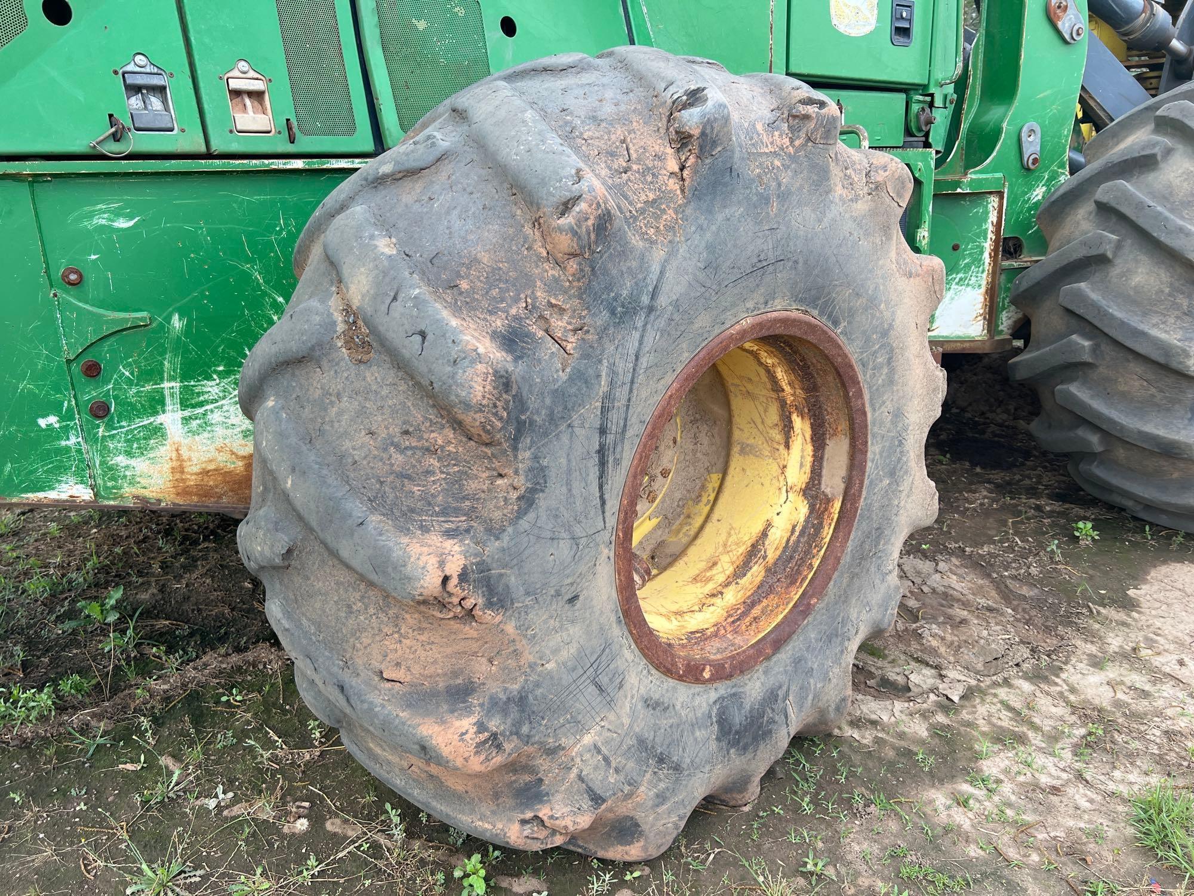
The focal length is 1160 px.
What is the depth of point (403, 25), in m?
2.27
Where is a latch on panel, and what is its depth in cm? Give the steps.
Pixel: (147, 95)
Edge pixels: (134, 54), (157, 130)
Apparent size = √((157 - 134)² + (130 - 54)²) = 79 px
Real size ≈ 14.3 cm
Depth = focal length × real size / apparent size = 1160 × 14.3 / 79 = 210.0 cm
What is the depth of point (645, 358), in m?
1.83
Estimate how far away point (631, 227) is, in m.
1.79
